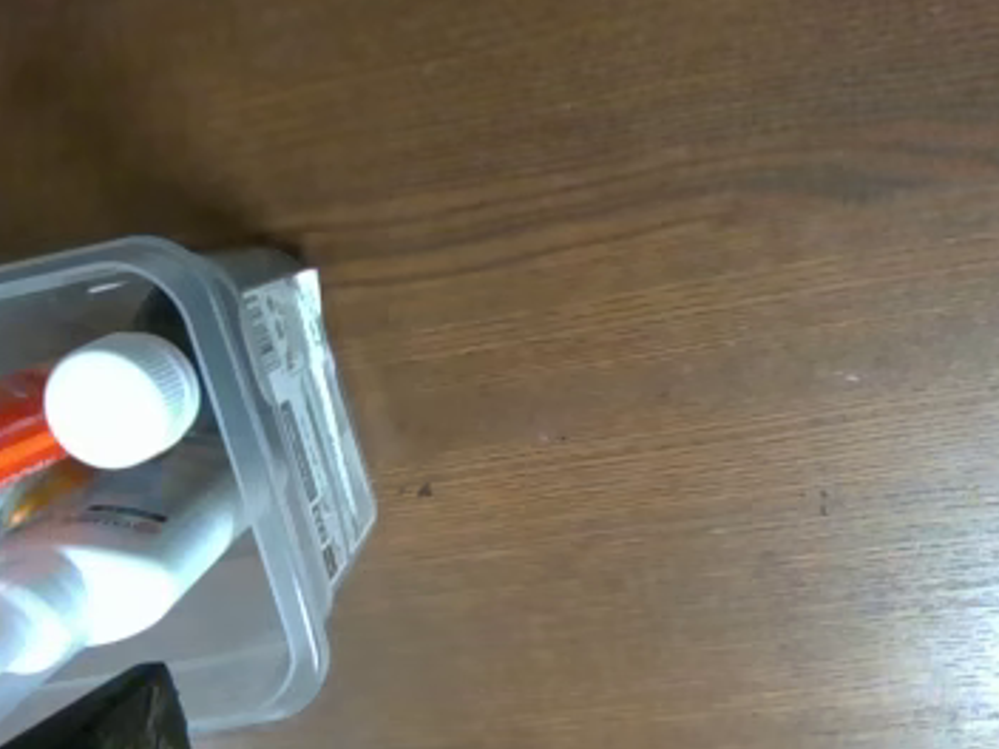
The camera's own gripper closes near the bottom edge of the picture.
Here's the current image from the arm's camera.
Say whether the white bottle located at (106, 560) is less than 0.09m from the pincer tips. Write 1 for yes and 0 for no. Answer: 0
